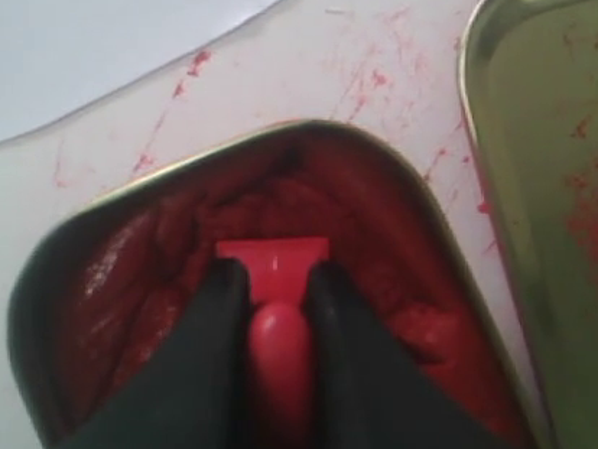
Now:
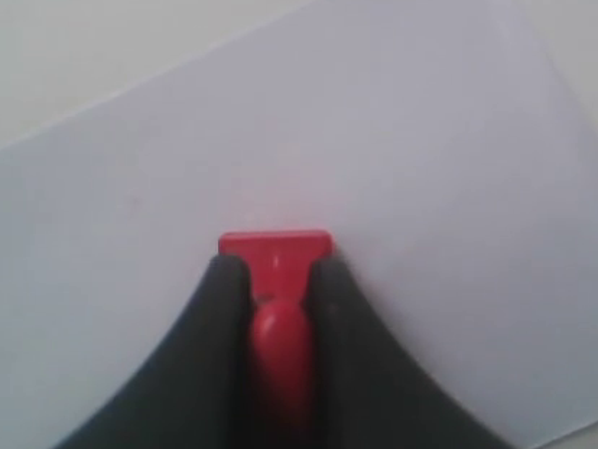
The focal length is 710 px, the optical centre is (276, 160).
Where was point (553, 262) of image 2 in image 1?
out of view
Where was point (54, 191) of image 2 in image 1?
out of view
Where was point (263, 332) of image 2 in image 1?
moved
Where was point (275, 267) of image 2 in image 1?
moved
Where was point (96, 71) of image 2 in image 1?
out of view
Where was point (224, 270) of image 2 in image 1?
moved
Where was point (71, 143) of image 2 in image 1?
out of view
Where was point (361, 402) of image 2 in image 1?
on the gripper
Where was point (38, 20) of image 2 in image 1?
out of view
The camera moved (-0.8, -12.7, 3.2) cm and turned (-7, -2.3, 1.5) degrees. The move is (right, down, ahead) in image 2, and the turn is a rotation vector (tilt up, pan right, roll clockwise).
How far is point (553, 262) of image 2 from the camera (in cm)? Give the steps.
Match in image 1: out of view, so can't triangulate
Estimated depth ≈ 12.3 cm
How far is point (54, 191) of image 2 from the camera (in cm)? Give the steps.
Match in image 1: out of view, so can't triangulate
Estimated depth ≈ 12.3 cm
